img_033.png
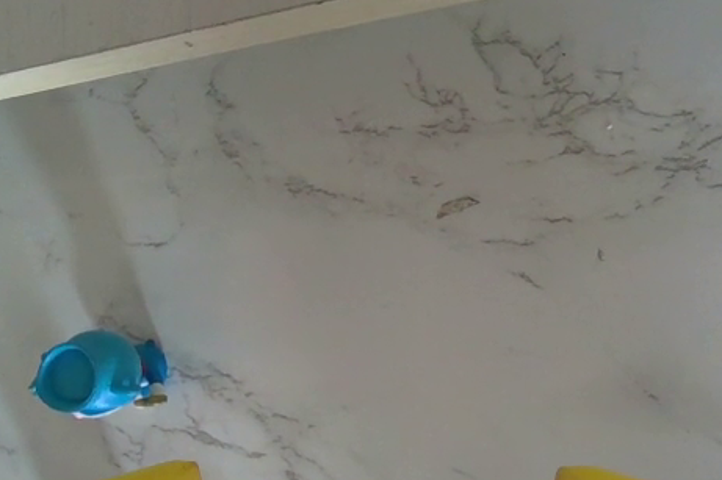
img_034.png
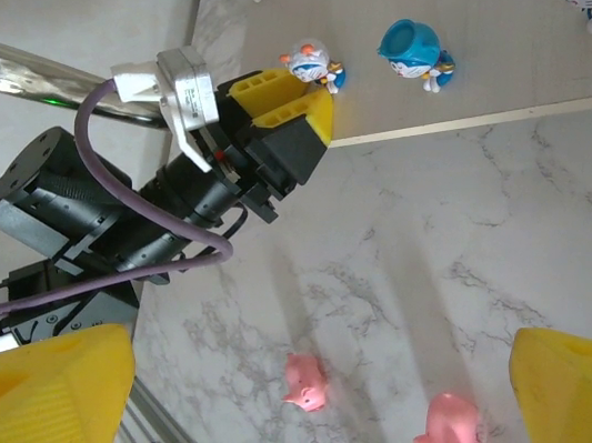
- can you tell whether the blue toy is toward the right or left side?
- right
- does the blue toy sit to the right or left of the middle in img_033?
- left
